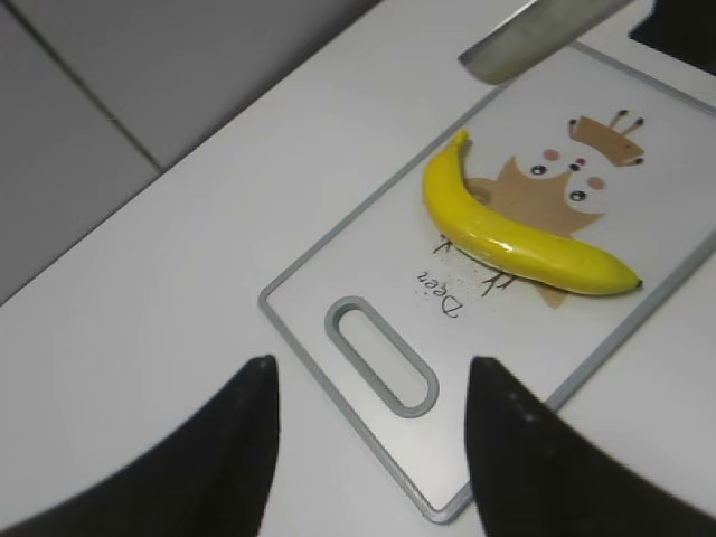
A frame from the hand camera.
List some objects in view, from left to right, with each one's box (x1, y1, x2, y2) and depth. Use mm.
white cutting board: [262, 48, 716, 522]; 439 mm
yellow banana: [423, 130, 642, 295]; 397 mm

